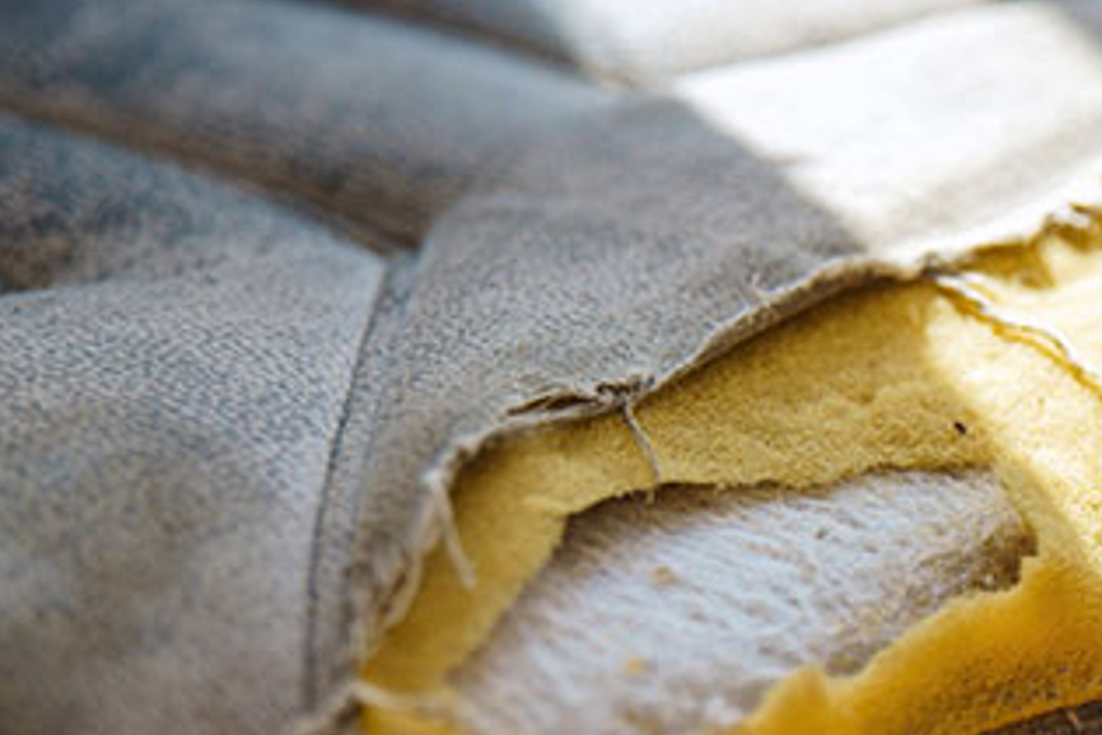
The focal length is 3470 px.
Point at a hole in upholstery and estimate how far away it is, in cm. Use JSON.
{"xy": [718, 610], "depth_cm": 63.1}
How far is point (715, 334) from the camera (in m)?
0.682
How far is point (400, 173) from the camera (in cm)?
77.2
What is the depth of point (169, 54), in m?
0.815
